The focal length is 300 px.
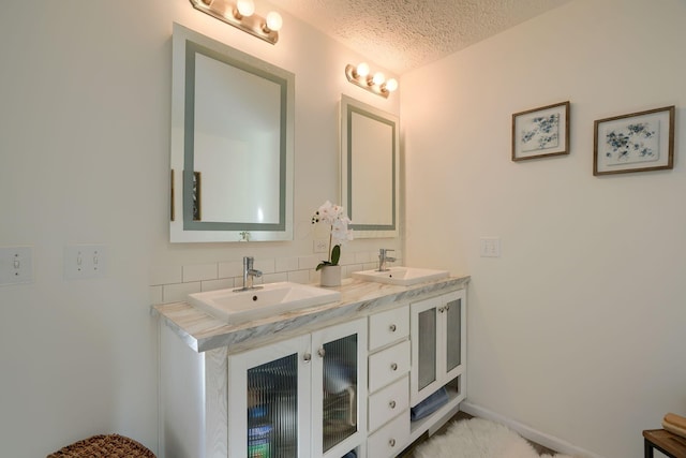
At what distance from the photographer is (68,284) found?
105 cm

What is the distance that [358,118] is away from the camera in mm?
2039

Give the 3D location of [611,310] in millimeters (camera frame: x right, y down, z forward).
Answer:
(1352, 410, 1497)

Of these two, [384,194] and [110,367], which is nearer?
[110,367]

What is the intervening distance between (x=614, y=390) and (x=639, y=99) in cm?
143

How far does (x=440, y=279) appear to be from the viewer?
6.13 ft

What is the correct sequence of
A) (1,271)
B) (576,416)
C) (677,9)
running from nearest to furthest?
(1,271) → (677,9) → (576,416)

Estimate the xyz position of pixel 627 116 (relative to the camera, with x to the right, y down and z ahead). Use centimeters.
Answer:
(138, -55, 144)

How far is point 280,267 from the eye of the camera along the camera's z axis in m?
1.62

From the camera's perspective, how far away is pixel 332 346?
4.04 ft

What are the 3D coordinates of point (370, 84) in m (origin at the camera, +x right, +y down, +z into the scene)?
(0.20, -1.03, 2.12)

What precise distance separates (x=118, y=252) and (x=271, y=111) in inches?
37.9

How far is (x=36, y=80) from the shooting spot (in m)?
1.00

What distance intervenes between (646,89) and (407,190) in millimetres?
1369

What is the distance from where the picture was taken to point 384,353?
142 cm

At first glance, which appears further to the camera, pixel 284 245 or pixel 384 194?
pixel 384 194

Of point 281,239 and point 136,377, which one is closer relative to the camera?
point 136,377

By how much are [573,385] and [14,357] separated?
2.42 metres

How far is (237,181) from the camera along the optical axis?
144 cm

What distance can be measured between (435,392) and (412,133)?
1.82m

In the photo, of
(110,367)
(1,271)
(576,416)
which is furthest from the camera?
(576,416)

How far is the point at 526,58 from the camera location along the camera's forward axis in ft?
5.82

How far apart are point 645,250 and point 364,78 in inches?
72.8
